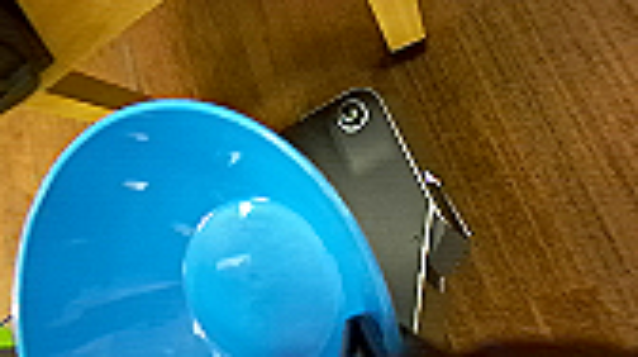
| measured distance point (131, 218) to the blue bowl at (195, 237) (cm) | 3.6 |
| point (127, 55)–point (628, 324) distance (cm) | 165.2 |
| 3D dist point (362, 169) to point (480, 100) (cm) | 37.2 |
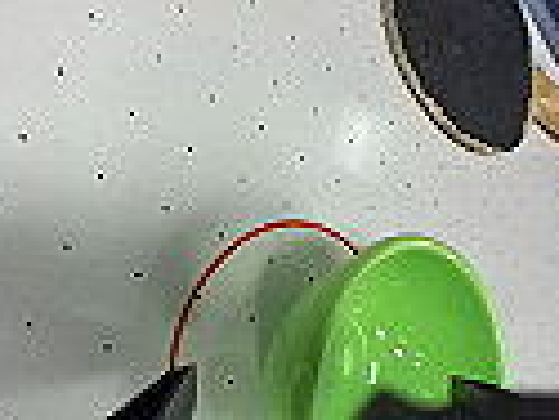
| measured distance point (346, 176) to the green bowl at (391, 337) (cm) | 8.1 |
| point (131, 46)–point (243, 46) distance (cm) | 5.2 |
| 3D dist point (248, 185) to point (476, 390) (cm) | 10.8 |
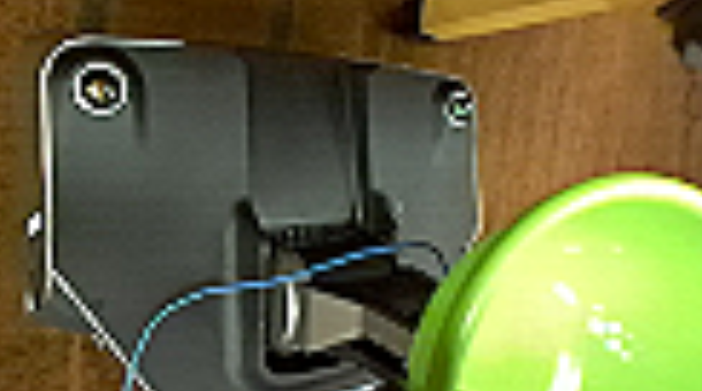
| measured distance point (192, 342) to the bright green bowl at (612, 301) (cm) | 53.6 |
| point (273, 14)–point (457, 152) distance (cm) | 41.9 |
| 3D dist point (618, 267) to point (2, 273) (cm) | 84.3 |
